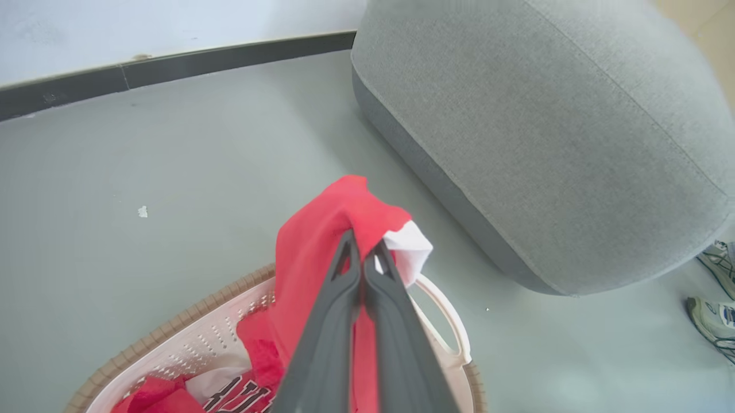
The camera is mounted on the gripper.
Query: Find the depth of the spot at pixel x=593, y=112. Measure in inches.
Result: 11.3 in.
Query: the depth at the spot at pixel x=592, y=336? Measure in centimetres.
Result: 52.8 cm.
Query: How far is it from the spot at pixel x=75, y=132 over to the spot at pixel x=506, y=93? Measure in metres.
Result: 0.587 m.
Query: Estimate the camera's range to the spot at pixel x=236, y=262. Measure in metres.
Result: 0.372 m.
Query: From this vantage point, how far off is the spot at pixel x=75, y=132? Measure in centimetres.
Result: 38.1 cm.
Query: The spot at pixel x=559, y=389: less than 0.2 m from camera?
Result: No.
